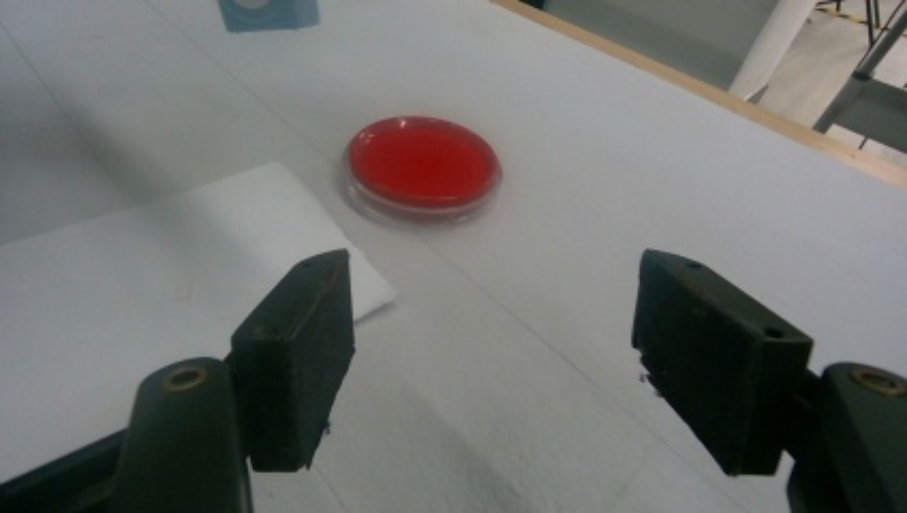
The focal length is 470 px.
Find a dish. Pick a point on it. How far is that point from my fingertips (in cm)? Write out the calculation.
Where the fingertips would meet: at (489, 283), depth ≈ 11.2 cm
Dish: at (422, 163), depth ≈ 23.1 cm
Ahead = object depth − fingertip depth = 23.1 − 11.2 = 11.9 cm
Right of the fingertips ≈ -2.4 cm
Down from the fingertips ≈ -5.2 cm
Straight-line distance = √(ahead² + right² + down²) = √(11.9² + (-2.4)² + (-5.2)²) = 13.2 cm
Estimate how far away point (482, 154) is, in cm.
24.1
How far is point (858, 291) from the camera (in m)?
0.23
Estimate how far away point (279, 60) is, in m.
0.32
